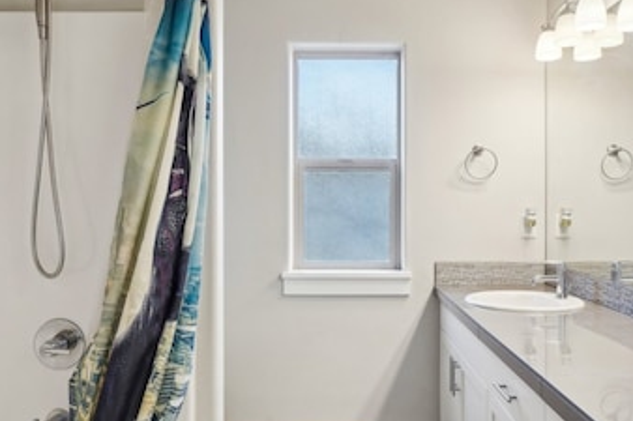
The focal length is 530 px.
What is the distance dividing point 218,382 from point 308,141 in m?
1.47

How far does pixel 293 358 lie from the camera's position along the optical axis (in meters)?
2.78

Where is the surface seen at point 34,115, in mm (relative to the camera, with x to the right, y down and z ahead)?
(-929, -318, 1829)

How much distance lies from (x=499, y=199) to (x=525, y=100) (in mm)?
541

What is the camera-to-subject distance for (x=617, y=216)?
216 centimetres

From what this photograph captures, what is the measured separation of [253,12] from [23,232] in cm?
159

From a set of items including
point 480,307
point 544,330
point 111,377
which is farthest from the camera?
point 480,307

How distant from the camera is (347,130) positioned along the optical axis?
2.91 metres

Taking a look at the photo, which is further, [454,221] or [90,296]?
[454,221]

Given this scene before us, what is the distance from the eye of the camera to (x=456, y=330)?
2332mm

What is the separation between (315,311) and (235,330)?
430mm

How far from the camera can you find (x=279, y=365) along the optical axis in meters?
2.79

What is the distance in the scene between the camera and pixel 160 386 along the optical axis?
1.53 metres

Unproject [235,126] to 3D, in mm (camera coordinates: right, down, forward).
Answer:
(-411, -437, 2772)

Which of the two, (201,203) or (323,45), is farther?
(323,45)

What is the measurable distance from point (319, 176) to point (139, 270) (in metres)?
1.54

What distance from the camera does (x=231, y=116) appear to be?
9.08 ft

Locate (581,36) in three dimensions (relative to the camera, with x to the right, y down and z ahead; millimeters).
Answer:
(1203, -788, 2313)

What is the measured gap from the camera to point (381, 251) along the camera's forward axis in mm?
2890

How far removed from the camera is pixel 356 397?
109 inches

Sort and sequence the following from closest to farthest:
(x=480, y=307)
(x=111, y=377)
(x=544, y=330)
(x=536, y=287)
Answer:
(x=111, y=377) < (x=544, y=330) < (x=480, y=307) < (x=536, y=287)

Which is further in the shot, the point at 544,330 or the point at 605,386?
the point at 544,330

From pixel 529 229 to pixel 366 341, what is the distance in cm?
104
